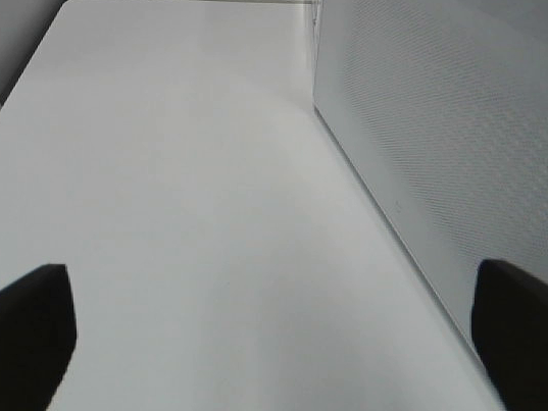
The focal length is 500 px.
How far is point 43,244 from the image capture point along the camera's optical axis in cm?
36.9

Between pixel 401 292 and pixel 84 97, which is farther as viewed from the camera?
pixel 84 97

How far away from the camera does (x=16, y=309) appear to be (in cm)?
9.7

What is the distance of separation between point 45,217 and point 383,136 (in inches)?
10.30

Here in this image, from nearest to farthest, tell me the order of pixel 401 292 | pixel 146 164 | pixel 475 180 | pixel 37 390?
pixel 37 390, pixel 475 180, pixel 401 292, pixel 146 164

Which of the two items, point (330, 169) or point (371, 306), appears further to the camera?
point (330, 169)

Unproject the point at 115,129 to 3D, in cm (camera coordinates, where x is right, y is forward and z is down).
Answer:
(-14.1, 44.6, -6.8)

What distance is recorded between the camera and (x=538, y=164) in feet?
0.769

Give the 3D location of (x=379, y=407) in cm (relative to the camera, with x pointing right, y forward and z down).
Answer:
(6.0, 29.9, 11.5)

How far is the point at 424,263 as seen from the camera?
35.5 cm

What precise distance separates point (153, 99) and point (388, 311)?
290mm

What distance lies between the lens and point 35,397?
0.347 feet

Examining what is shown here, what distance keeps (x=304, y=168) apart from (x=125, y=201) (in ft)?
0.479

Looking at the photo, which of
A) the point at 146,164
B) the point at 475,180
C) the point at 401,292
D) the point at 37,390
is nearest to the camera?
the point at 37,390

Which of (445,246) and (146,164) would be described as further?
(146,164)

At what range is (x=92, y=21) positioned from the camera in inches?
22.20

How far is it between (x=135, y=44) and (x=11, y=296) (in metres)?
0.487

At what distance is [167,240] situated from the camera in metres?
0.372

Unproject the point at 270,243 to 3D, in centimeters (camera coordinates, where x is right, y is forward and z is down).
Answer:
(-0.2, 36.8, 2.7)

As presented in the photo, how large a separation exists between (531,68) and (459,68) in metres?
0.051

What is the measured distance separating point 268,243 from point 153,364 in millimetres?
111

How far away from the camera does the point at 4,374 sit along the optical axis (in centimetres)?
9.5

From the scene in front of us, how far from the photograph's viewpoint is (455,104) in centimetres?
28.0
